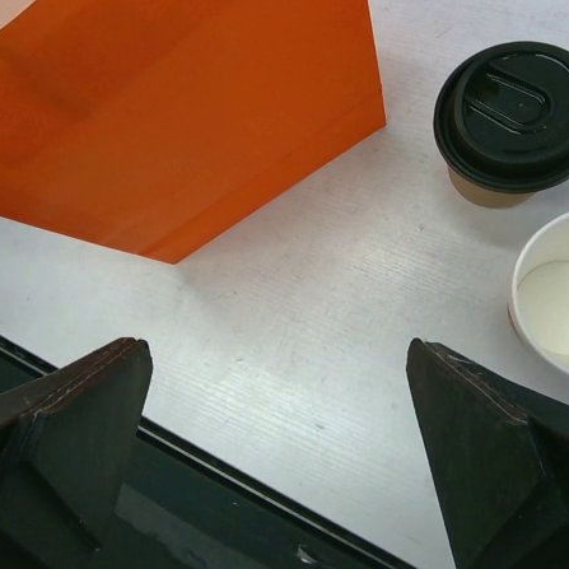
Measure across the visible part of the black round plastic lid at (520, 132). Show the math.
Actual size ≈ 8.3 cm
Edge pixels: (520, 42), (520, 191)
Apparent size = 191 - 42 = 149 px
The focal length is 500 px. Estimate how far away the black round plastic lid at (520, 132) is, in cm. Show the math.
Distance = focal length * actual size / apparent size = 500 * 8.3 / 149 = 27.9 cm
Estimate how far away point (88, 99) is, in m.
0.20
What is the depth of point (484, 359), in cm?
34.6
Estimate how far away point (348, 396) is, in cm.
36.7
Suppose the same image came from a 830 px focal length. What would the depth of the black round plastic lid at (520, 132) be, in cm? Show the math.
Distance = focal length * actual size / apparent size = 830 * 8.3 / 149 = 46.2 cm
